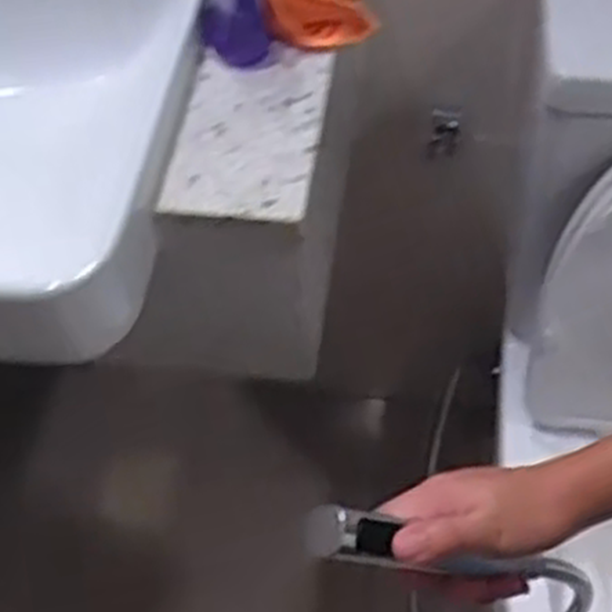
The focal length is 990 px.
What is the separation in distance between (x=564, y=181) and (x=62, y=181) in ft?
1.56

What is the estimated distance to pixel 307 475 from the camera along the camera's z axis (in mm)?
1602

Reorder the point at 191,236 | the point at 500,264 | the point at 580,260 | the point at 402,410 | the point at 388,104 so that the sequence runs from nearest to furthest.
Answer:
1. the point at 191,236
2. the point at 580,260
3. the point at 388,104
4. the point at 500,264
5. the point at 402,410

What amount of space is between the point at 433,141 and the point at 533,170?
0.605 ft

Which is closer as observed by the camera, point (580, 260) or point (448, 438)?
point (580, 260)

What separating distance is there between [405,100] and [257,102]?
0.35 meters

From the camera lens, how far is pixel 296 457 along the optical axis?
5.169ft

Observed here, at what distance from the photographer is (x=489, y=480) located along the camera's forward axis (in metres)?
0.57

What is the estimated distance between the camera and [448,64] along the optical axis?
1.07m

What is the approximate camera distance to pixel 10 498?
4.752 feet

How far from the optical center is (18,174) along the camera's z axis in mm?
905

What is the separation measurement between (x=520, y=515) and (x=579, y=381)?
1.622ft

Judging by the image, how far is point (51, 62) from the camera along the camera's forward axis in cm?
85.4

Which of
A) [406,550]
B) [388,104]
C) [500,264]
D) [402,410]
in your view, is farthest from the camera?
[402,410]

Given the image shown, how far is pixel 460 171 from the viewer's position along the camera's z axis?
3.979ft

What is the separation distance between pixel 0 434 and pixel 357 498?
551 mm

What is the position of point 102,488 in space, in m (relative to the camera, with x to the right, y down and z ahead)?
(-0.305, 0.274, 1.502)

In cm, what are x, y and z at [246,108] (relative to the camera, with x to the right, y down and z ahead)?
(-4.6, -15.3, 76.1)

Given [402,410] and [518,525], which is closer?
[518,525]

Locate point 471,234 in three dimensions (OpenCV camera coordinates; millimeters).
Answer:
(226, -98, 1345)

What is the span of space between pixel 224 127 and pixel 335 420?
900mm

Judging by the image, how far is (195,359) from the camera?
2.801 feet

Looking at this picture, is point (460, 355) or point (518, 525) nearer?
point (518, 525)
